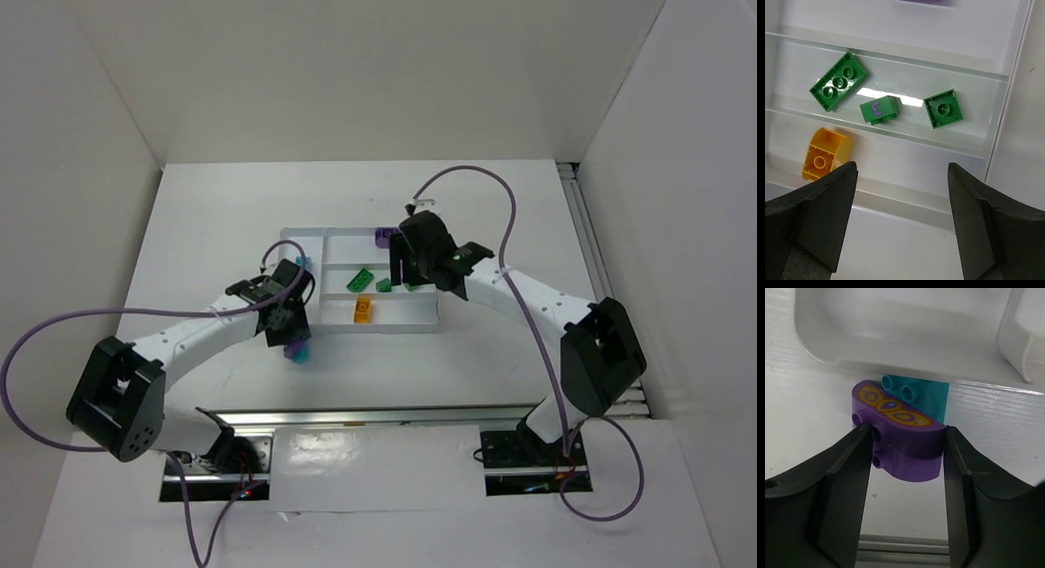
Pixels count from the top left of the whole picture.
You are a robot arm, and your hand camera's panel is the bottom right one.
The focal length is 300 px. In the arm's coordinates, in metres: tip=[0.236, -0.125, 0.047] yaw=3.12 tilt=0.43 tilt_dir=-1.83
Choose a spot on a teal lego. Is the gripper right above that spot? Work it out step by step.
Teal lego: pixel (920, 392)
Where the gripper would land: (904, 431)
Offset right in the picture ≈ 0.009 m
Offset up in the picture ≈ 0.017 m
Picture right, in the arm's axes = (cos(yaw), sin(yaw)) = (cos(3.12), sin(3.12)) = (-1.000, 0.022)
Picture up, in the arm's axes = (-sin(yaw), cos(yaw)) = (-0.022, -1.000)
Move = offset right × picture right + offset up × picture up = 0.009 × (-1.000, 0.022) + 0.017 × (-0.022, -1.000) = (-0.009, -0.017) m
New position = tip + move = (0.236, -0.125) + (-0.009, -0.017) = (0.227, -0.142) m
Length of the move = √((-0.009)² + (-0.017)²) = 0.019 m
Lined up (within 0.02 m)? 0.019 < 0.02, so yes
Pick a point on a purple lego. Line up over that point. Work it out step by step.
Purple lego: pixel (899, 434)
Where the gripper would land: (904, 431)
Offset right in the picture ≈ -0.003 m
Offset up in the picture ≈ 0.006 m
Picture right, in the arm's axes = (cos(yaw), sin(yaw)) = (cos(3.12), sin(3.12)) = (-1.000, 0.022)
Picture up, in the arm's axes = (-sin(yaw), cos(yaw)) = (-0.022, -1.000)
Move = offset right × picture right + offset up × picture up = -0.003 × (-1.000, 0.022) + 0.006 × (-0.022, -1.000) = (0.003, -0.006) m
New position = tip + move = (0.236, -0.125) + (0.003, -0.006) = (0.239, -0.131) m
Length of the move = √(0.003² + (-0.006)²) = 0.007 m
Lined up to begin with (within 0.02 m)? 0.007 < 0.02, so yes
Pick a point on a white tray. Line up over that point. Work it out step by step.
White tray: pixel (827, 354)
Where the gripper would land: (904, 431)
Offset right in the picture ≈ -0.033 m
Offset up in the picture ≈ 0.042 m
Picture right, in the arm's axes = (cos(yaw), sin(yaw)) = (cos(3.12), sin(3.12)) = (-1.000, 0.022)
Picture up, in the arm's axes = (-sin(yaw), cos(yaw)) = (-0.022, -1.000)
Move = offset right × picture right + offset up × picture up = -0.033 × (-1.000, 0.022) + 0.042 × (-0.022, -1.000) = (0.032, -0.043) m
New position = tip + move = (0.236, -0.125) + (0.032, -0.043) = (0.268, -0.168) m
Length of the move = √(0.032² + (-0.043)²) = 0.054 m
Lined up to begin with (within 0.02 m)? 0.054 ≥ 0.02, so no
